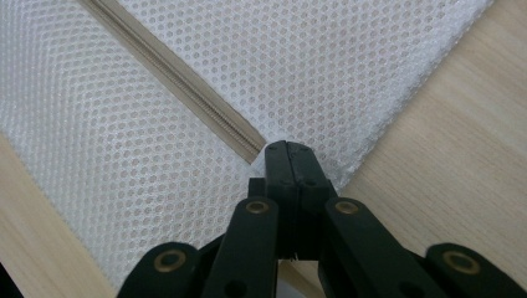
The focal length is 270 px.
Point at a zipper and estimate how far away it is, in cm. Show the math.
Pixel: (179, 85)
Opposite edges: (163, 83), (183, 61)
Span in the image = sqrt((183 - 163)**2 + (83 - 61)**2) = 30 px
Real span ~ 1.4 cm
Distance = focal length * real span / span in the image = 270 * 1.4 / 30 = 12.6 cm
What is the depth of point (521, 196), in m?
0.098
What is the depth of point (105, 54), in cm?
13.6
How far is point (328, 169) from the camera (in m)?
0.095
